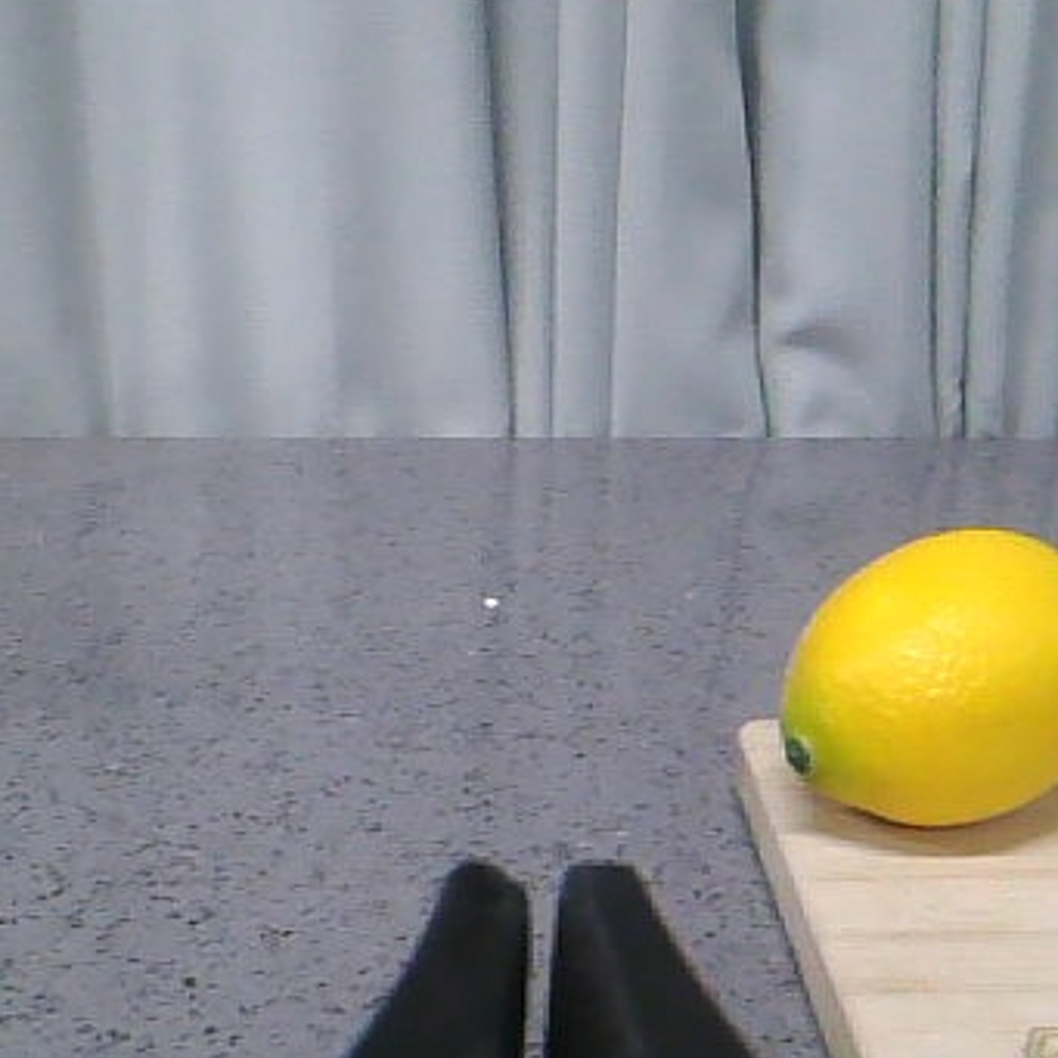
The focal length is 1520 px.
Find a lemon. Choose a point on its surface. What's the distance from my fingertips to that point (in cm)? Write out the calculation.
Where the fingertips would meet: at (539, 975), depth ~ 11.6 cm
Lemon: at (954, 681), depth ~ 34.0 cm
Ahead = object depth - fingertip depth = 34.0 - 11.6 = 22.4 cm
Right of the fingertips ~ 9.1 cm
Down from the fingertips ~ -0.2 cm
Distance = sqrt(ahead**2 + right**2 + down**2) = sqrt(22.4**2 + 9.1**2 + (-0.2)**2) = 24.2 cm
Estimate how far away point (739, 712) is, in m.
0.464
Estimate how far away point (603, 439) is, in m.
0.725
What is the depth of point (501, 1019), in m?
0.089
